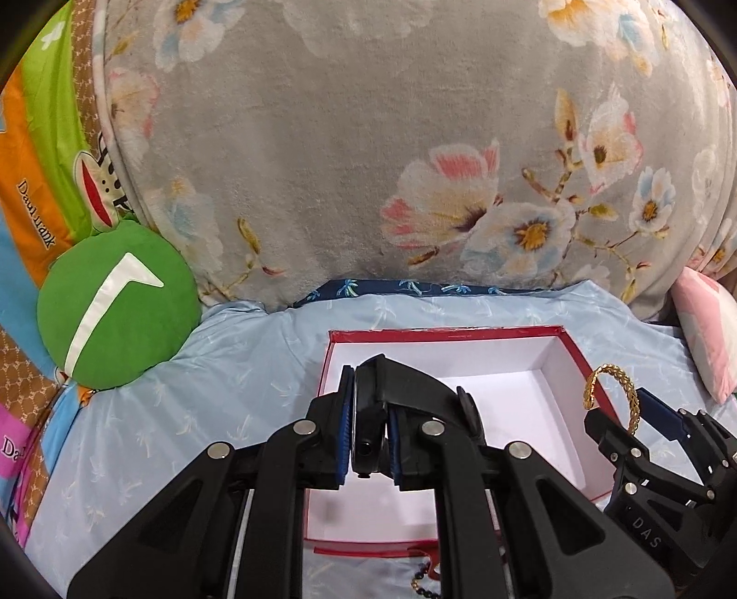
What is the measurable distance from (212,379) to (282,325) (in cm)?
15.3

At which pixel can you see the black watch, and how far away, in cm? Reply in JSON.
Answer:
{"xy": [368, 414], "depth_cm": 9.5}

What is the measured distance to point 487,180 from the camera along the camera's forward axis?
1.183 feet

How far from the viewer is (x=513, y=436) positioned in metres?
0.298

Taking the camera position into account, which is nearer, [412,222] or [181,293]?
[412,222]

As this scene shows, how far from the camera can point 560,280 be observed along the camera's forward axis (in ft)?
1.628

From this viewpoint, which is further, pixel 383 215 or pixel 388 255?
pixel 388 255

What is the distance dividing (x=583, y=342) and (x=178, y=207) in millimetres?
753

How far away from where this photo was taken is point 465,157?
1.101 ft

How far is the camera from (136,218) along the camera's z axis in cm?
41.5

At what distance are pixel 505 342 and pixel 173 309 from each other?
1.841ft

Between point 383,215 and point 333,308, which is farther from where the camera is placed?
point 333,308

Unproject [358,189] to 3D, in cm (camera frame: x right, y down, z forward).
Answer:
(-1.4, -15.5, 37.8)

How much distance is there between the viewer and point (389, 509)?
238 mm

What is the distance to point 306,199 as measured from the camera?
15.39 inches

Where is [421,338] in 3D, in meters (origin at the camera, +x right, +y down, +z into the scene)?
(0.066, 0.050, 0.348)

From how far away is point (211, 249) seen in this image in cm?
44.9

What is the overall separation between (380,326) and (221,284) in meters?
0.325
